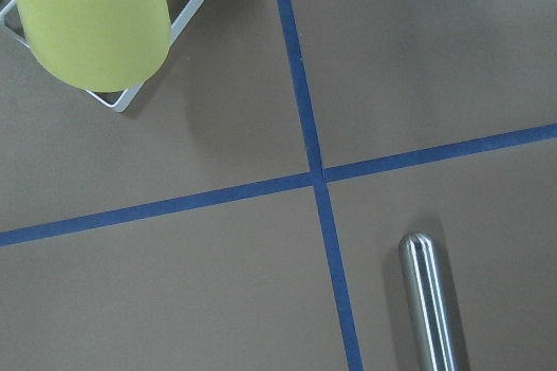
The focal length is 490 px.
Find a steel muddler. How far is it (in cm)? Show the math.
Position in the image: (441, 366)
Endpoints: (420, 362), (455, 356)
Apparent span = √((455 − 420)² + (362 − 356)²) = 36 px
Real span ≈ 2.3 cm
Depth = focal length × real span / apparent span = 490 × 2.3 / 36 = 31.3 cm
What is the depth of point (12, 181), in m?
0.347
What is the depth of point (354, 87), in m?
0.343
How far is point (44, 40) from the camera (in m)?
0.229
